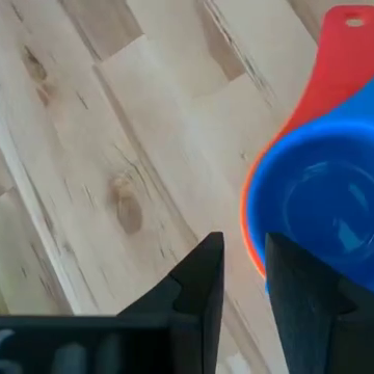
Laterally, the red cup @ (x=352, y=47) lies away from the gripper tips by 5.0 cm to the right.
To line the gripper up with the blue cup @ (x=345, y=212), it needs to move 4.6 cm to the right.
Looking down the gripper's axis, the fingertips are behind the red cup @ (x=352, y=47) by 6.6 cm.
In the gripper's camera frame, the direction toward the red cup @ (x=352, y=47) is up.
